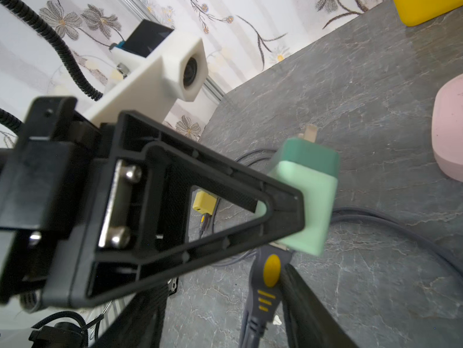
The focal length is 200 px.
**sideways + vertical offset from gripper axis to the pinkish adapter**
Right: 7.3 inches, up: 1.3 inches

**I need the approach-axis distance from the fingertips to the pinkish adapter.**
Roughly 3.4 inches

